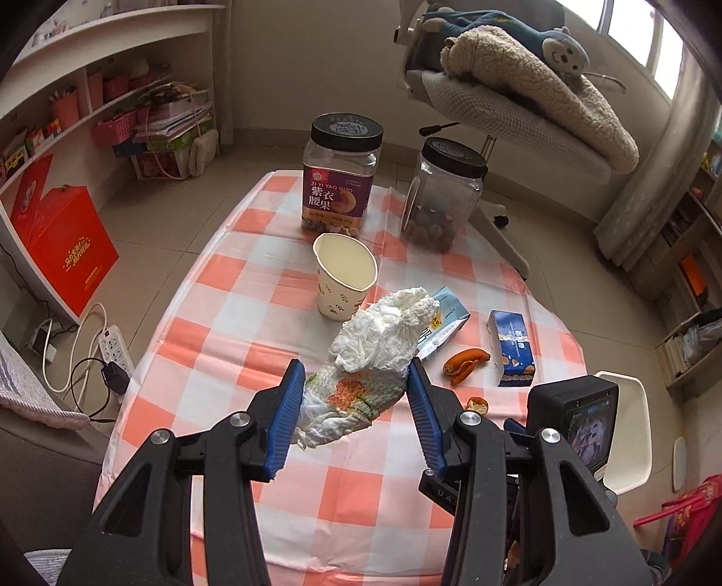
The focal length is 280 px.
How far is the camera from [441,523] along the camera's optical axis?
0.669 ft

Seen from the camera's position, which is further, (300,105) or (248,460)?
(300,105)

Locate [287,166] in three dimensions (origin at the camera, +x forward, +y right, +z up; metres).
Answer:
(1.045, -0.284, 0.551)

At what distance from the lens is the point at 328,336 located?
1.045ft

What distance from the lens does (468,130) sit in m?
1.001

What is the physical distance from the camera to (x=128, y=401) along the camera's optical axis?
22.4 centimetres

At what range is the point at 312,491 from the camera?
0.707 ft

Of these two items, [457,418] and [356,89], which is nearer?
[457,418]

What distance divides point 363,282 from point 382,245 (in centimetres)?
14.1

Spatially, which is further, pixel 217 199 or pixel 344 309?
pixel 217 199

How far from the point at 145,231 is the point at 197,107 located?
55.4 centimetres

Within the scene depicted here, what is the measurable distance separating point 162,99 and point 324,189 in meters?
0.959

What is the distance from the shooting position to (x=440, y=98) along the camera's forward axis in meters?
0.376

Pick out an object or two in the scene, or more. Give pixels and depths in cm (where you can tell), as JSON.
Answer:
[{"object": "checked table", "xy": [235, 316], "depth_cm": 31.7}, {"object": "crumpled white tissue wad", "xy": [375, 356], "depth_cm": 10.9}, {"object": "red box", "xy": [63, 244]}, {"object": "blanket", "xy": [519, 63]}, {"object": "power strip", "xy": [115, 350]}]

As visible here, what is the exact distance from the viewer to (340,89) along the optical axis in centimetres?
92.8

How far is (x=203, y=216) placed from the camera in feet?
2.677

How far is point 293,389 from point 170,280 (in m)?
0.738

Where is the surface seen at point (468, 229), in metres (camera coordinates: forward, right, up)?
(0.492, 0.216, 0.132)
